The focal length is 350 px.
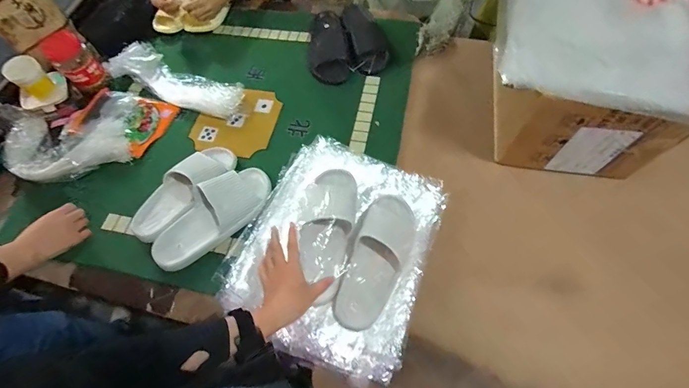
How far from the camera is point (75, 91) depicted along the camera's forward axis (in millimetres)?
903

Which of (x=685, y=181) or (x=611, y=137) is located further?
(x=685, y=181)

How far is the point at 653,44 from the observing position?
0.64 meters

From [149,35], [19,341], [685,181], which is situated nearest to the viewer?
[19,341]

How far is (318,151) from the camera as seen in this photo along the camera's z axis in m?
0.74

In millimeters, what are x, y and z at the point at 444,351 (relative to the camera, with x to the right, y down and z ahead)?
(189, 296, 653)

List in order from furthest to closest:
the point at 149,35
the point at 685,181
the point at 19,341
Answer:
the point at 149,35 > the point at 685,181 > the point at 19,341

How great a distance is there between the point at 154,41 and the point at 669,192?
139.3 centimetres

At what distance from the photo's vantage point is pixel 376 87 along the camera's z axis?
90.0cm

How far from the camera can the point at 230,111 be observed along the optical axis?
0.88 metres

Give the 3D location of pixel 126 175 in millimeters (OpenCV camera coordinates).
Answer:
(-527, -45, 836)

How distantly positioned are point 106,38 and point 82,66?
163mm

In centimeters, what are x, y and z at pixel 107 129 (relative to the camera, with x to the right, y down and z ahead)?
(-57.2, -15.6, 83.4)

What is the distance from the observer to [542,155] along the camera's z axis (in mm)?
729

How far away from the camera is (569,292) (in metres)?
0.63

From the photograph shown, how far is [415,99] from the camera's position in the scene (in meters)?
0.90

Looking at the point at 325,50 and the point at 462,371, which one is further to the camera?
the point at 325,50

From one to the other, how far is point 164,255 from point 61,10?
2.417 ft

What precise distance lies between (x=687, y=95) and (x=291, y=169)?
29.27 inches

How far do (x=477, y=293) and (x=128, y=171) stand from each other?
0.83m

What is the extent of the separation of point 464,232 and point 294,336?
1.293 ft

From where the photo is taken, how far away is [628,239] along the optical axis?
0.87 metres

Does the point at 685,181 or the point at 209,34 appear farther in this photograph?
the point at 209,34
